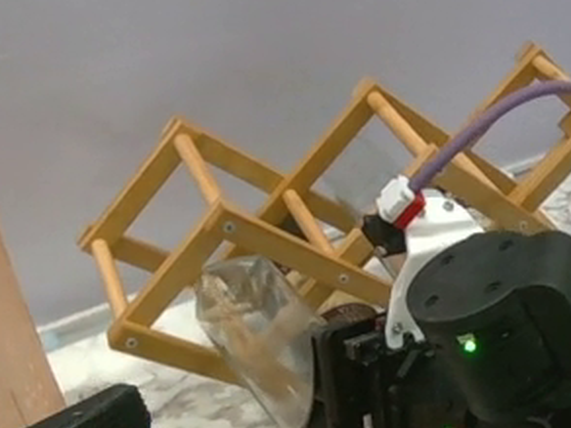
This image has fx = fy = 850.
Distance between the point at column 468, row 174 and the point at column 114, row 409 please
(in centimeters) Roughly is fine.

Best guess: 47 cm.

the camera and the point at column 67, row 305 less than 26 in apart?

Nope

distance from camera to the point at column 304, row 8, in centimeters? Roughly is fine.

About 78 cm.

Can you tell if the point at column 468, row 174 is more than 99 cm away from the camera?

Nope

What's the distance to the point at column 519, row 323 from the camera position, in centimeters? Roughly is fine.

Roughly 31 cm.

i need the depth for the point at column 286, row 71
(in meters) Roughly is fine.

0.81 m from the camera.

